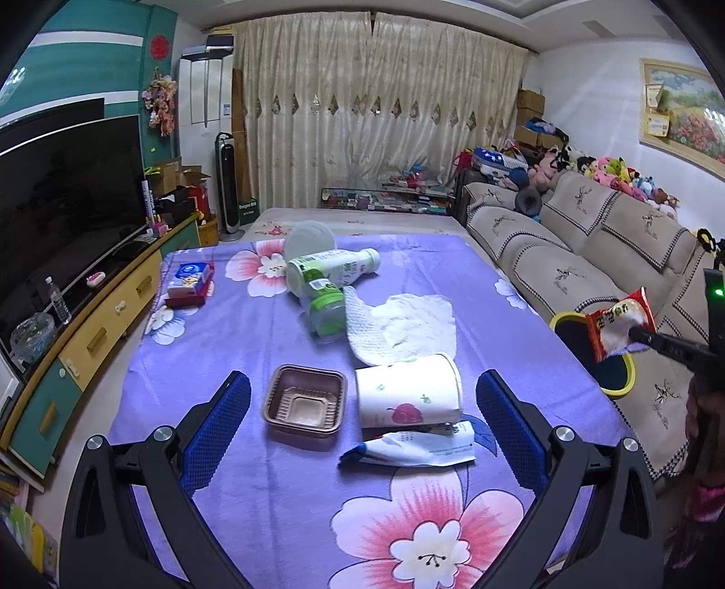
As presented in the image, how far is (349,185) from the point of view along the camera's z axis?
274.9 centimetres

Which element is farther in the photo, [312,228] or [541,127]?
[541,127]

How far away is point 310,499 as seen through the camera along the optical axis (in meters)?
0.179

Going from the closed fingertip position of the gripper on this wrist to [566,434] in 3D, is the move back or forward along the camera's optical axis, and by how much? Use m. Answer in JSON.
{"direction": "back", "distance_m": 0.071}

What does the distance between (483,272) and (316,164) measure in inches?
100.51

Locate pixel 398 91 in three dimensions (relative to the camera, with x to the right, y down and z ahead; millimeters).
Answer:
(370, -2026, 2165)

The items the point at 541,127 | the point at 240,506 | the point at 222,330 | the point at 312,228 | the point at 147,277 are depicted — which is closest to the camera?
the point at 240,506

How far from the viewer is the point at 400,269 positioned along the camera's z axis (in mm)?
480

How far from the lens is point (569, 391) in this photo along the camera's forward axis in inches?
10.56

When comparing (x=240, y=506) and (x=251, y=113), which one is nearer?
(x=240, y=506)

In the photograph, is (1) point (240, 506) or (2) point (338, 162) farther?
(2) point (338, 162)

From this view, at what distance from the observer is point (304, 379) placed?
10.43 inches

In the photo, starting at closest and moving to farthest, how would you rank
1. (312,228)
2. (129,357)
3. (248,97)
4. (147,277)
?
(312,228), (129,357), (147,277), (248,97)

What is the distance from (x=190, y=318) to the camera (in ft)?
1.125

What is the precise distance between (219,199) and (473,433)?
2.562 m

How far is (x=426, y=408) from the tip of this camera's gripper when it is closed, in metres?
0.106

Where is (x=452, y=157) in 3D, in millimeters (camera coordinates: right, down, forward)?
(968, -1477, 2539)

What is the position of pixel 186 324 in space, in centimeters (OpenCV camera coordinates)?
(-24.1, 3.5, 33.2)

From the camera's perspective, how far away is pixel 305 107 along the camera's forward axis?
2.210m

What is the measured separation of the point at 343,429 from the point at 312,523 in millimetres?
94

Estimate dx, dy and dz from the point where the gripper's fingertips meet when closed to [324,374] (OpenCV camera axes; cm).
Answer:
(-3.4, 3.8, 13.0)

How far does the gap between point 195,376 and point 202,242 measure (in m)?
2.104

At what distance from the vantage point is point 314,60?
1923 millimetres

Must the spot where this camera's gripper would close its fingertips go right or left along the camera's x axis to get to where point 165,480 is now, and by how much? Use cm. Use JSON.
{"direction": "left", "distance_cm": 4.7}

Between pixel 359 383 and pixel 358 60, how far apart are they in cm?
293.3

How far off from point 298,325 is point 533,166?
2.679 metres

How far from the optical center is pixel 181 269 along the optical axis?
39.0cm
